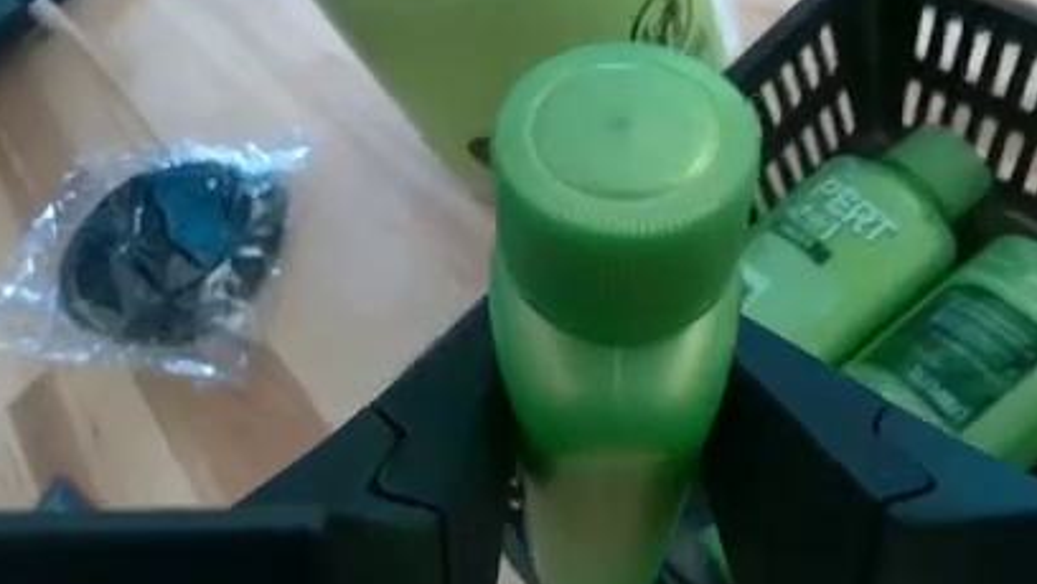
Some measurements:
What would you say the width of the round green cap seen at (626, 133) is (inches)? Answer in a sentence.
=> To fit around the round green cap seen at (626, 133), the fingers should spread 0.8 in.
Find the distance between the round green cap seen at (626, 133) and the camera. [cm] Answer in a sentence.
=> From the lens, the round green cap seen at (626, 133) is about 6.5 cm away.
